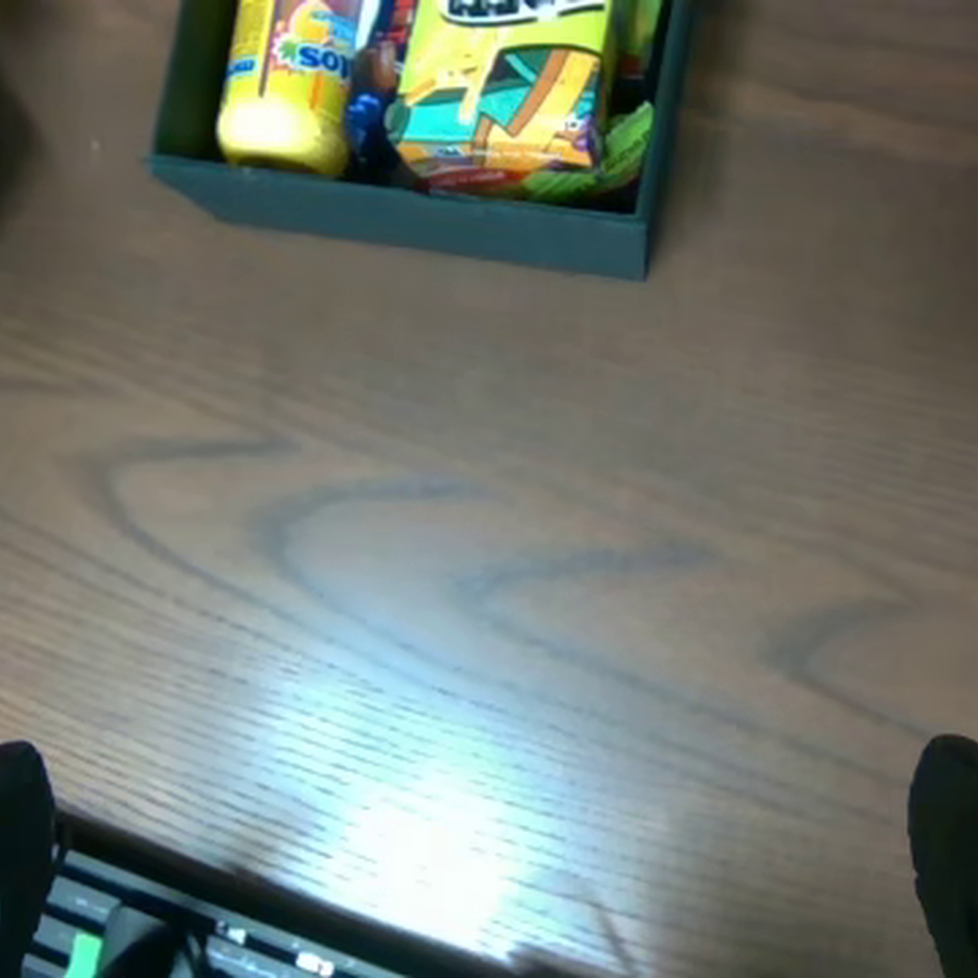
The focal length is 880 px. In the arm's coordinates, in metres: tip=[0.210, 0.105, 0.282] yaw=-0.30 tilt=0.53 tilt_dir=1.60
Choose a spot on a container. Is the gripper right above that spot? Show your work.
Container: pixel (422, 224)
Spot straight below the gripper: (595, 611)
Gap right in the image ≈ -0.068 m
Gap up in the image ≈ 0.161 m
Image right, in the arm's axes = (cos(yaw), sin(yaw)) = (cos(-0.30), sin(-0.30)) = (0.955, -0.296)
Image up, in the arm's axes = (-sin(yaw), cos(yaw)) = (0.296, 0.955)
Move = gap right × image right + gap up × image up = -0.068 × (0.955, -0.296) + 0.161 × (0.296, 0.955) = (-0.017, 0.174) m
Target = tip + move = (0.210, 0.105) + (-0.017, 0.174) = (0.193, 0.279) m
Length of the move = √((-0.017)² + 0.174²) = 0.175 m
Lined up (within 0.02 m)? 0.175 ≥ 0.02, so no
